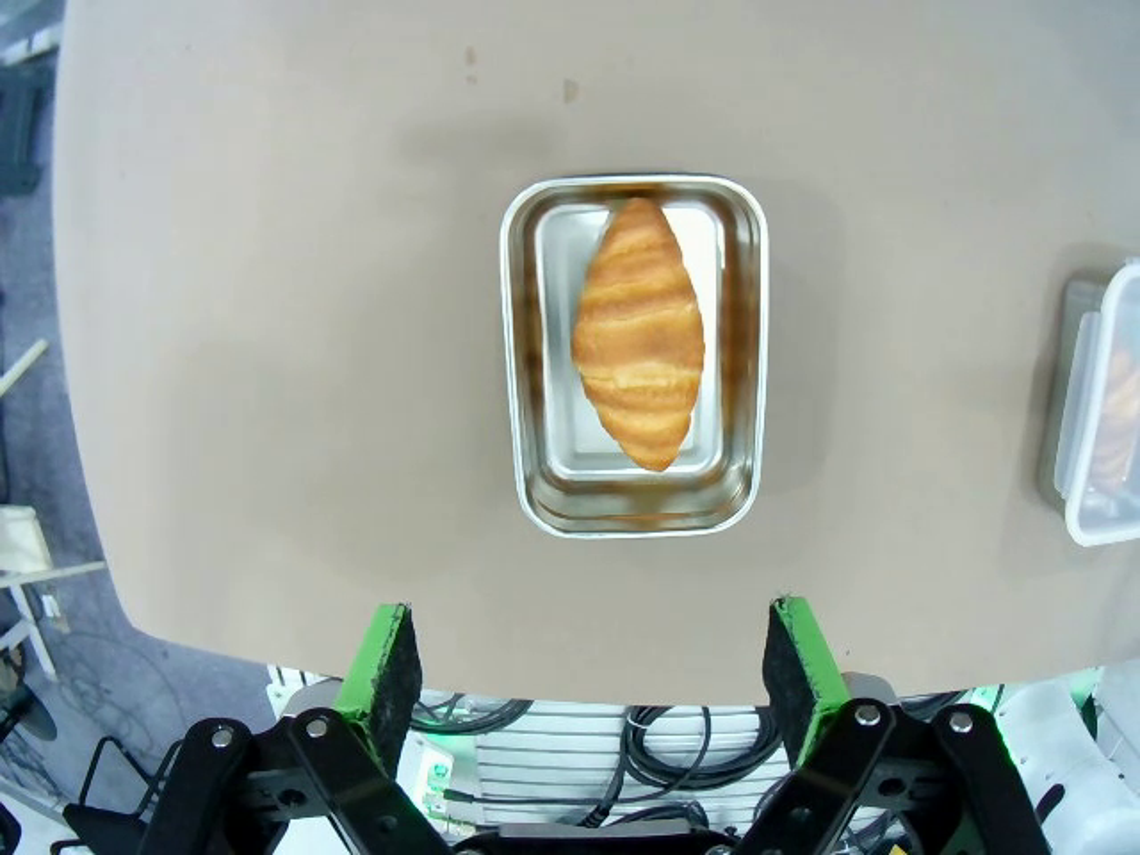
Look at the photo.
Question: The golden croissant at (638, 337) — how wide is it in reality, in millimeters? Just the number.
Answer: 64

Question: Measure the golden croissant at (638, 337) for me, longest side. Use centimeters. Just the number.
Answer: 12.0

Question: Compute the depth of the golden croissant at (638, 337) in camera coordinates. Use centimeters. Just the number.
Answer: 31.1

